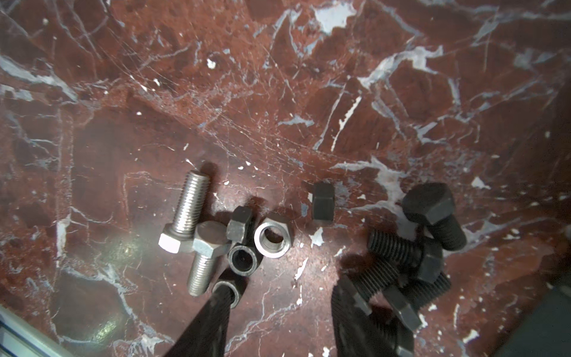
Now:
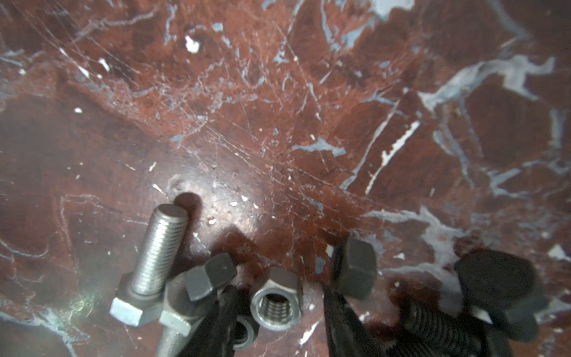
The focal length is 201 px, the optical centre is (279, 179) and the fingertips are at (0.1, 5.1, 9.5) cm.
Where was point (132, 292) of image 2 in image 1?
[173, 231]
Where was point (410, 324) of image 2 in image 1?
[370, 243]
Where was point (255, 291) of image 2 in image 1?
[257, 227]
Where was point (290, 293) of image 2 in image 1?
[282, 226]
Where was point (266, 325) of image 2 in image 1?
[267, 254]
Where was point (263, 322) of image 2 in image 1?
[265, 251]
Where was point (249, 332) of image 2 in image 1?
[253, 260]
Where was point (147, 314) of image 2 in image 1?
[183, 246]
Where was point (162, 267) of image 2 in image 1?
[194, 213]
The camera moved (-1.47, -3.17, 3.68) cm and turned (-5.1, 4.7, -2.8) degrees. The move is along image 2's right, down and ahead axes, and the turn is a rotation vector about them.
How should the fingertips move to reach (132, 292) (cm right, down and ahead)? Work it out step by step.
Same point in image 1: (173, 231)
Lens distortion: small
With the camera's turn undone = (173, 231) rotated by (5.1, -4.7, 2.8) degrees = (151, 209)
Shift in y = 209 − 292 = -83 px
Pixels from centre = 209 − 179 = 30 px
Depth = (focal length × move down − pixels from centre × move ahead) ÷ shift = (201 × (-3.17) − 30 × 3.68) ÷ (-83) = (-637.17 − 110.4) ÷ (-83) = -747.57 ÷ (-83) = 9.0 cm
Right of the camera ≈ -6.6 cm
Down from the camera ≈ 4.7 cm
Offset = (right, down, depth) − fingertips = (-6.6, 4.7, 9.0) − (0.1, 5.1, 9.5) = (-6.7, -0.4, -0.5) cm
Would closing now pinch that exact spot? no
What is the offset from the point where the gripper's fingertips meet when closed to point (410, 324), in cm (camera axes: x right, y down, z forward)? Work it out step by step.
Same point in image 1: (370, 243)
Lens distortion: small
With the camera's turn undone = (370, 243) rotated by (5.1, -4.7, 2.8) degrees = (346, 226)
Shift in y = 226 − 324 = -98 px
Pixels from centre = 226 − 179 = 47 px
Depth = (focal length × move down − pixels from centre × move ahead) ÷ shift = (201 × (-3.17) − 47 × 3.68) ÷ (-98) = (-637.17 − 172.96) ÷ (-98) = -810.13 ÷ (-98) = 8.3 cm
Right of the camera ≈ 5.4 cm
Down from the camera ≈ 5.6 cm
Offset = (right, down, depth) − fingertips = (5.4, 5.6, 8.3) − (0.1, 5.1, 9.5) = (5.3, 0.5, -1.2) cm
Would closing now pinch that exact spot? no
